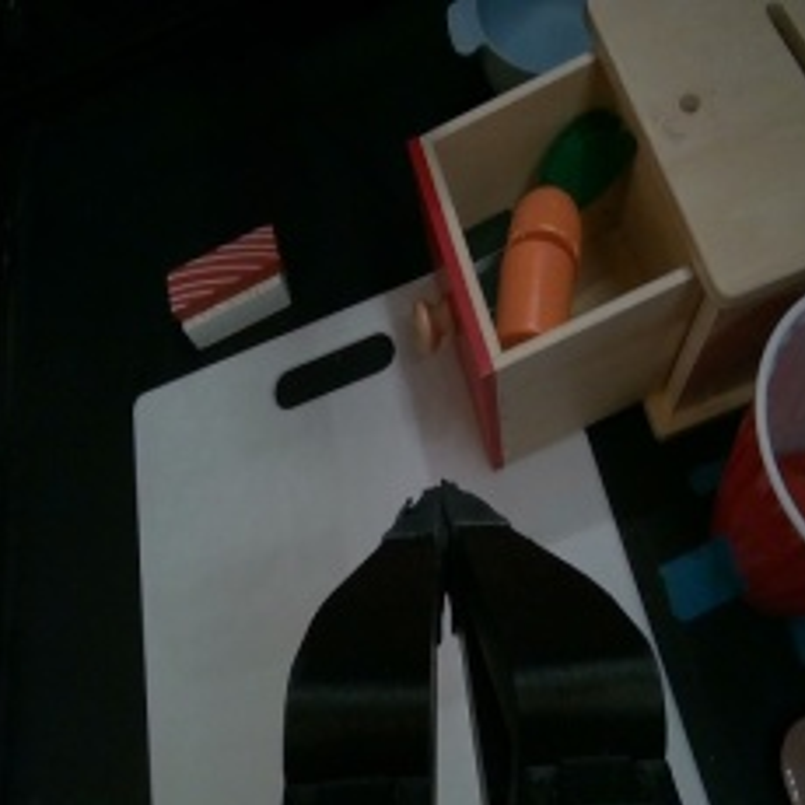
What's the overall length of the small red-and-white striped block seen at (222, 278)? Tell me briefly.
It comes to about 7.5 cm.
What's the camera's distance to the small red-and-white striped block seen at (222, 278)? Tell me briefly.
36.1 cm, roughly.
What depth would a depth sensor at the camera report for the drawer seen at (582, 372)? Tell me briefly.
About 27.1 cm.
